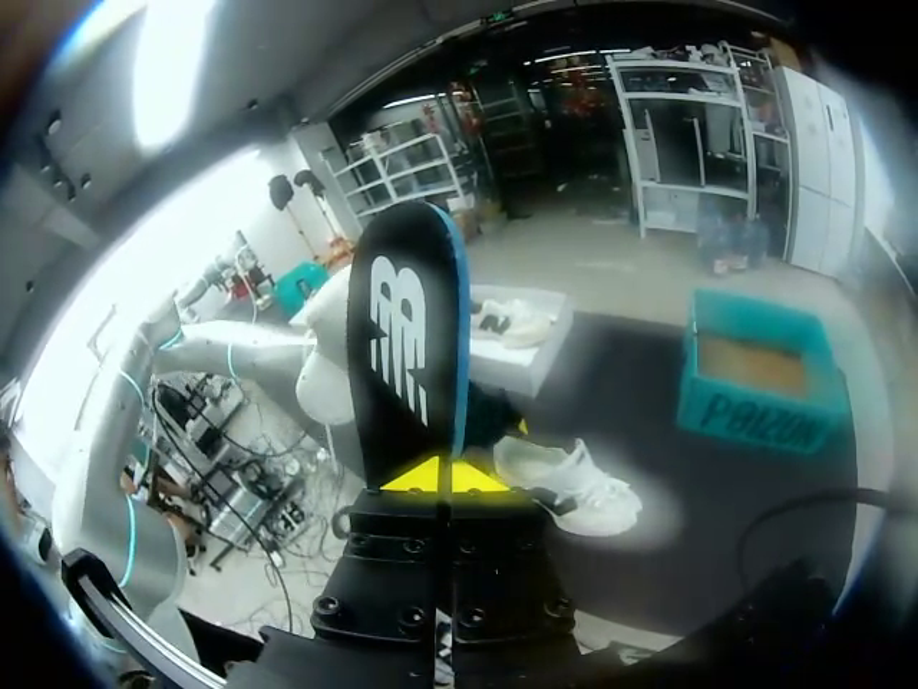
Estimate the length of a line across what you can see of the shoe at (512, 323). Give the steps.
Physical span: about 13.0 cm
Edges: (512, 300), (512, 348)
Span in pixels = 348 - 300 = 48 px
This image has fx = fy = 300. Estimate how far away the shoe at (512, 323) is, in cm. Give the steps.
Depth = focal length * physical span / span in pixels = 300 * 13.0 / 48 = 81.2 cm
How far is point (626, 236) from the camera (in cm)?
249.7
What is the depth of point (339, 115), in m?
3.831
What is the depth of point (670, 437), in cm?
47.0
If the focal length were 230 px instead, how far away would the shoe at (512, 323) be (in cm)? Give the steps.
Depth = focal length * physical span / span in pixels = 230 * 13.0 / 48 = 62.3 cm
